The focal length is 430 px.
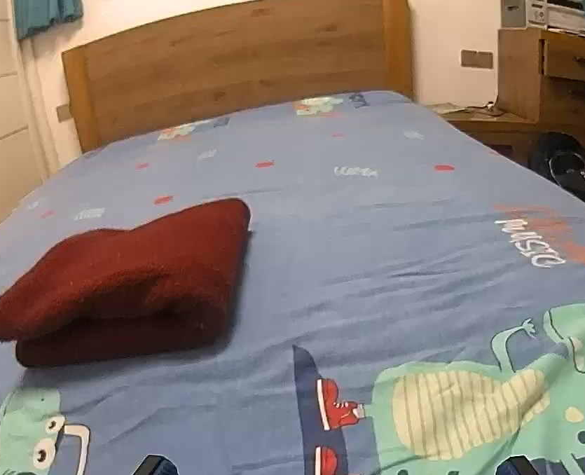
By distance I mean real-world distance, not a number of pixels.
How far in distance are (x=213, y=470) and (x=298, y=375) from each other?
89mm

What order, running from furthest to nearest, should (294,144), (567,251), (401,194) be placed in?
(294,144), (401,194), (567,251)

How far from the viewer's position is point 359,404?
251mm

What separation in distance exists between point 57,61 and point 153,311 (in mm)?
1772

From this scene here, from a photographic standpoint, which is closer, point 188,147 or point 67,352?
point 67,352

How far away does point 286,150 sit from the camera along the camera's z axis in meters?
0.91

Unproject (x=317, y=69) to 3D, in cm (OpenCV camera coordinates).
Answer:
(8.6, -68.9, 164.9)

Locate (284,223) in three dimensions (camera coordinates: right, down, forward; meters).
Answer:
(-0.010, -0.018, 0.534)

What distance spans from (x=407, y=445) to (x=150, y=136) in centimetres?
148.5

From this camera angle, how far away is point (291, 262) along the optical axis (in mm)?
436

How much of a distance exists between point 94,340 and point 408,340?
0.25m

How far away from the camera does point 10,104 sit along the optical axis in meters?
1.41

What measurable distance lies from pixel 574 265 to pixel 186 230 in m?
0.38

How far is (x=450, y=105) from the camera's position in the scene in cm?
176.1

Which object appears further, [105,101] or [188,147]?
[105,101]

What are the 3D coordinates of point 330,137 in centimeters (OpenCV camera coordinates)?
(8.3, -23.4, 98.0)

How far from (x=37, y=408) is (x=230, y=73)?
155.0cm

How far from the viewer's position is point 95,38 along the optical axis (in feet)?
5.08

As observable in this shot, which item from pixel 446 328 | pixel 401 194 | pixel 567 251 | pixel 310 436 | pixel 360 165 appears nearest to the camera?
pixel 310 436

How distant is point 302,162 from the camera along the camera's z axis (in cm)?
80.1

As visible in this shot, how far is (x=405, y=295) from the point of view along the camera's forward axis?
0.35 metres

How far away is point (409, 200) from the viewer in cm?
56.2

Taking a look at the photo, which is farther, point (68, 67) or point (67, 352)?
point (68, 67)
